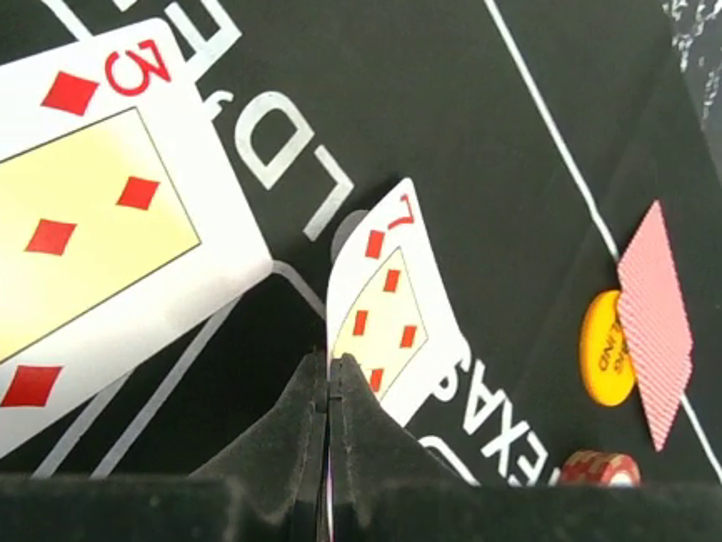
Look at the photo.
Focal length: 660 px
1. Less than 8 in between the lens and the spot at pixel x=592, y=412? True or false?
false
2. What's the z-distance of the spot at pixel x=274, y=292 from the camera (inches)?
6.4 in
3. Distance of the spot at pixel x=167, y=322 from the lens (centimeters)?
14.1 cm
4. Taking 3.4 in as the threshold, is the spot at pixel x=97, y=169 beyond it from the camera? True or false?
true
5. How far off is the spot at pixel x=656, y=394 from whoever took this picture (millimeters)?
311 mm
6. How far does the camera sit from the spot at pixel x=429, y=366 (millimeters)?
197 mm
